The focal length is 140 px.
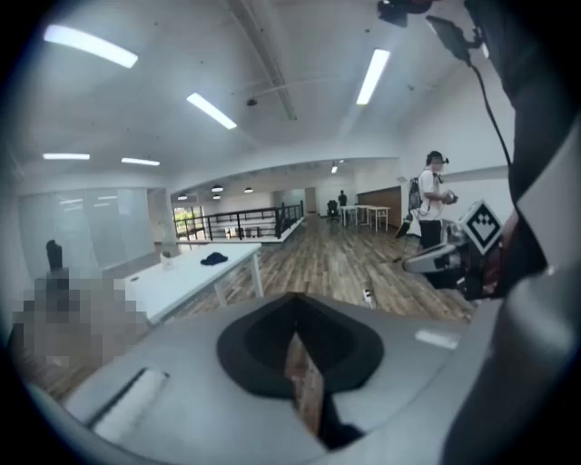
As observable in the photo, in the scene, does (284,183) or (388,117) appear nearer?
(388,117)

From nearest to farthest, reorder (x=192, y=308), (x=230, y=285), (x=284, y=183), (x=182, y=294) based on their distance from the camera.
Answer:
(x=182, y=294), (x=192, y=308), (x=230, y=285), (x=284, y=183)

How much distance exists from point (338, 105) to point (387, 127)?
3.468 ft

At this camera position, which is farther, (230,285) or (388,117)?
(388,117)

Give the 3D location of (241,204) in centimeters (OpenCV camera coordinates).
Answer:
(-150.0, -70.2, 399.8)

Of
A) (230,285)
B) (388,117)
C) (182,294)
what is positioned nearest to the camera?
(182,294)

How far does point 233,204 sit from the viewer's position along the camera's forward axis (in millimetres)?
3979

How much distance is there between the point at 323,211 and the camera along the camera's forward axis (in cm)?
439.6

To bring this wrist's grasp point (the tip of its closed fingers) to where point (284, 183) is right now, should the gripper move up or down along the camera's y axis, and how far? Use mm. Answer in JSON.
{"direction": "up", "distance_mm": 1398}

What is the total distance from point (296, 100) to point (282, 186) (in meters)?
2.365

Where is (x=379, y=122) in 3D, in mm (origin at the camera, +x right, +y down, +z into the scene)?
(1690, -2021, 1953)

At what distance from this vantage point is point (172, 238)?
140.22 inches

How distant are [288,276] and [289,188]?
2.936m

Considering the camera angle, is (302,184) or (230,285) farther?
(302,184)

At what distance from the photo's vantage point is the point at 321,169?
4.020 metres

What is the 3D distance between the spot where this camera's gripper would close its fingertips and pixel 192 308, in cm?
175.0

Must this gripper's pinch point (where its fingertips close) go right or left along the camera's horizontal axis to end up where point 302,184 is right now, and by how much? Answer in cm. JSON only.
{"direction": "right", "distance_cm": 36.8}

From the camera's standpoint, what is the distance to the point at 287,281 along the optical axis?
5.414 ft

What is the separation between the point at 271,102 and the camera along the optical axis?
191.8 centimetres

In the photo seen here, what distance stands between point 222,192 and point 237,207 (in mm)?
639

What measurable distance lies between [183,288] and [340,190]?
4.618 m

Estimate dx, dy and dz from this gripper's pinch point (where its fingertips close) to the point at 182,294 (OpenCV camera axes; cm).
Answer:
(-40.7, 19.4, 28.8)

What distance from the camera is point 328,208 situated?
4402 millimetres

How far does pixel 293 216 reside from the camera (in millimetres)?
4127

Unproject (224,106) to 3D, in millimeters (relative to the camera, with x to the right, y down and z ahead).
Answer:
(-1152, -2129, 1794)

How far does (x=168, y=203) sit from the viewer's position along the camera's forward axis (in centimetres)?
334.0

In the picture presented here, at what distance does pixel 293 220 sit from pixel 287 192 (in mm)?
882
